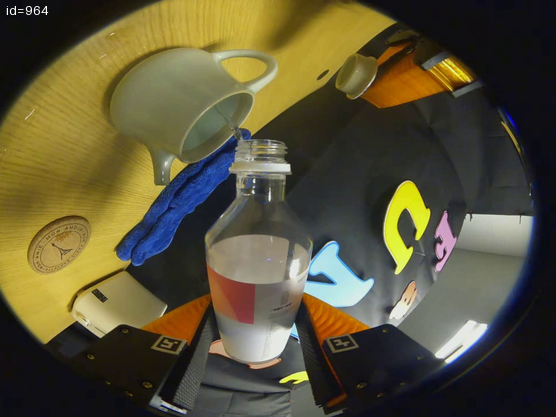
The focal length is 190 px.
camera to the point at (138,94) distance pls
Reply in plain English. The distance between the lens and the point at (138,94) is 58 mm.
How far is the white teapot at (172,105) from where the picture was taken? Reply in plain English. The camera sees the white teapot at (172,105) at a depth of 68 mm.
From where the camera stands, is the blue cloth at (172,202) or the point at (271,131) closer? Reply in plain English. Out of the blue cloth at (172,202) and the point at (271,131), closest to the camera is the blue cloth at (172,202).
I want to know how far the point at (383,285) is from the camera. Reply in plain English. The point at (383,285) appears at a camera distance of 553 mm.
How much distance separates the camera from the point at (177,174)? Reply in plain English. The z-distance from the camera to the point at (177,174) is 256 mm.
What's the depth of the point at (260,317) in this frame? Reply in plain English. The range from the camera to the point at (260,317) is 81 mm.
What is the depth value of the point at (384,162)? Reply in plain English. In this image, the depth of the point at (384,162) is roughly 514 mm.
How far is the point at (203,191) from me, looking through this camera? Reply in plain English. In camera coordinates, the point at (203,191) has a depth of 344 mm.
